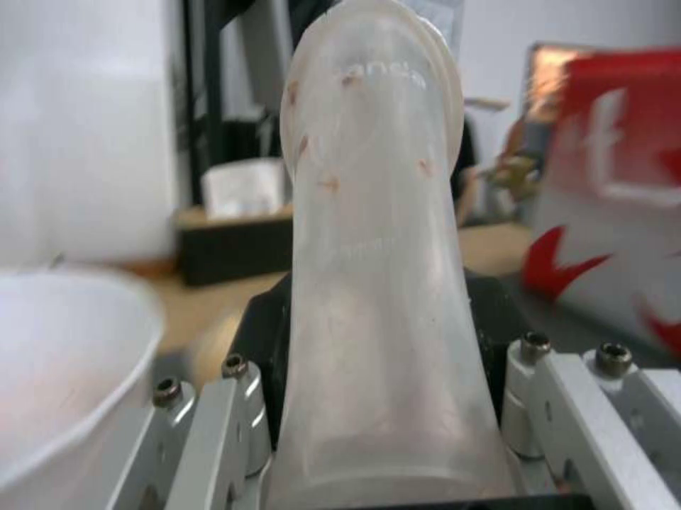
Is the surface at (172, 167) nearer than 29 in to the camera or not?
Yes.

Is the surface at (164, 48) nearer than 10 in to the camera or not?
No.

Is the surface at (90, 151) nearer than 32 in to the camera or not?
Yes.

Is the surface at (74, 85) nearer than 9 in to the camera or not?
No.

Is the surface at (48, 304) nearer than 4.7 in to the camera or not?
No.

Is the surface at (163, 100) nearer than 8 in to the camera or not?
No.

